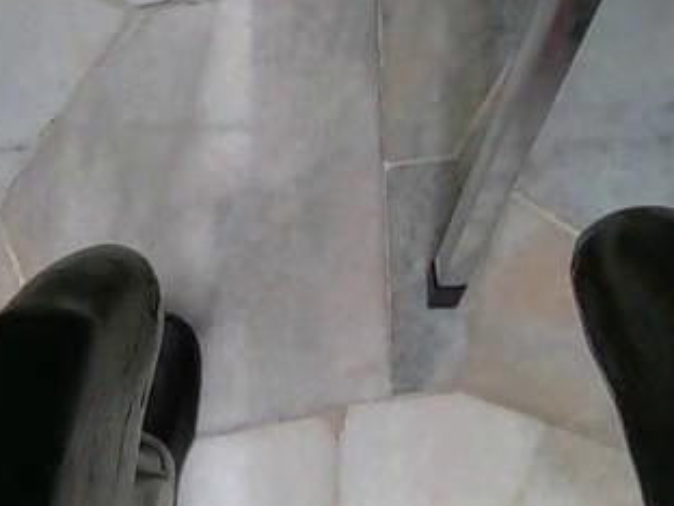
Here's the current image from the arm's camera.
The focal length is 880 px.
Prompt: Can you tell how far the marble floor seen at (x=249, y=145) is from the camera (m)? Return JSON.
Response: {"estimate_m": 0.628}

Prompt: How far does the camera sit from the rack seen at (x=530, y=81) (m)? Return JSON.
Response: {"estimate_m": 0.438}

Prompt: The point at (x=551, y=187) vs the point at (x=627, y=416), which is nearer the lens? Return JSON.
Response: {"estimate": "point at (x=627, y=416)"}

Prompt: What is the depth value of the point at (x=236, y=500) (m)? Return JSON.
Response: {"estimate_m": 0.639}

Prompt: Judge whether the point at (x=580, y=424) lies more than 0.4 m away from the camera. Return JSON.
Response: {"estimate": true}

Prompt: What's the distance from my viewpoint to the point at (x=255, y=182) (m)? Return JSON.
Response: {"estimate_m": 0.630}

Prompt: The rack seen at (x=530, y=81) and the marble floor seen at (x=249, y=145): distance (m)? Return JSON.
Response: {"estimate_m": 0.246}

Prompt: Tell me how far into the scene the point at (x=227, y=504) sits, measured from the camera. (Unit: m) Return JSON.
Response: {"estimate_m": 0.639}

